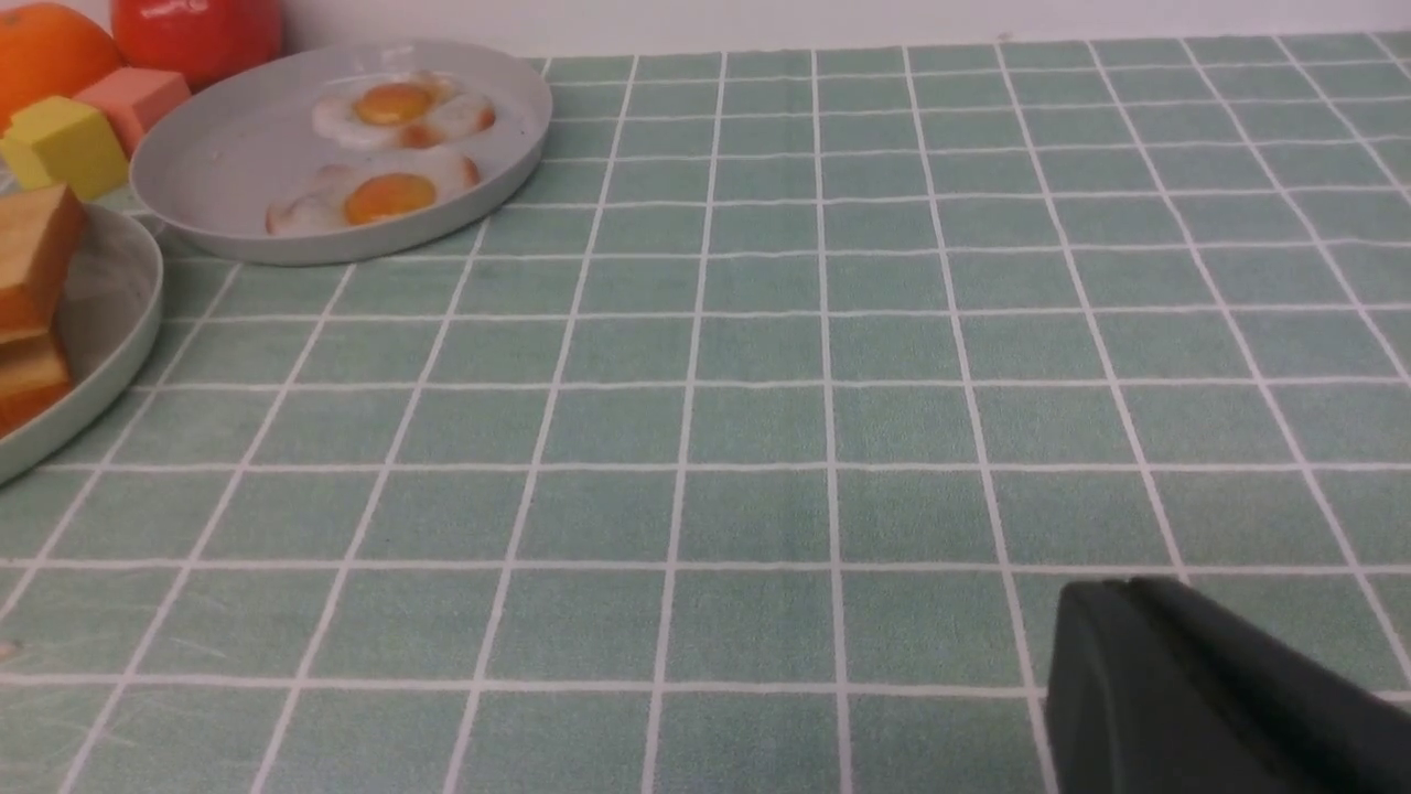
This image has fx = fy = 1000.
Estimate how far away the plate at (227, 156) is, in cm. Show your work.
True span ~ 17.9 cm
Edges: (132, 189), (550, 119)
Apparent span = sqrt((550 - 132)**2 + (189 - 119)**2) = 424 px
Distance = focal length * true span / apparent span = 1000 * 17.9 / 424 = 42.2 cm
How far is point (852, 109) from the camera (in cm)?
48.6
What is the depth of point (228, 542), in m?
0.304
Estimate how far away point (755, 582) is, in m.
0.281
